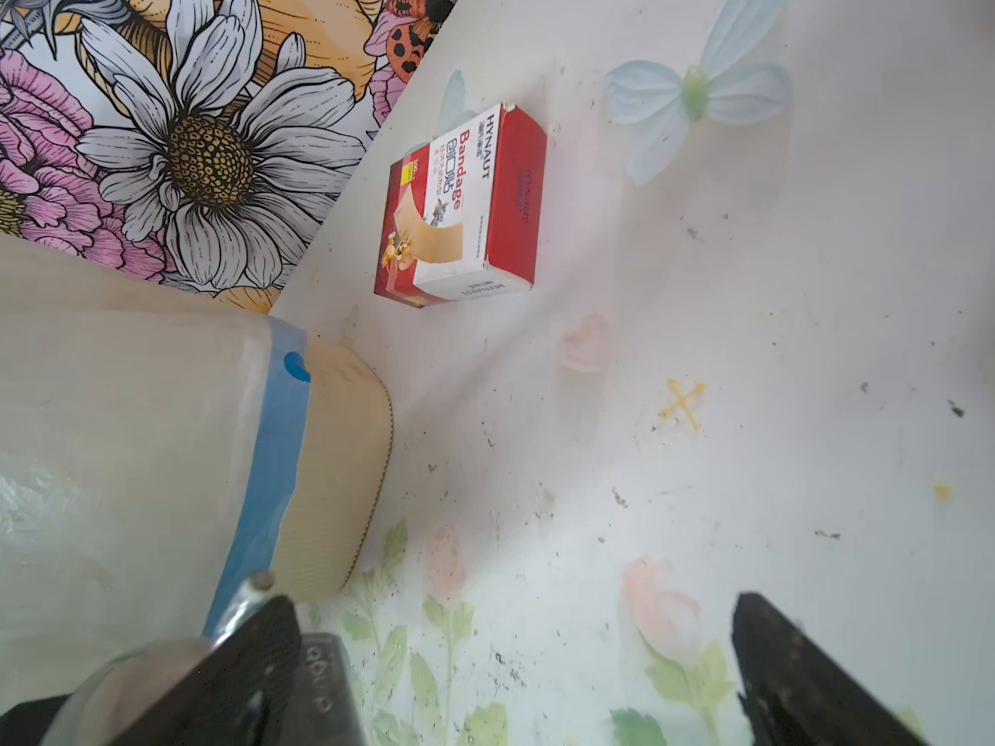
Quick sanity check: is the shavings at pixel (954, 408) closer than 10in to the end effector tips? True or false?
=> True.
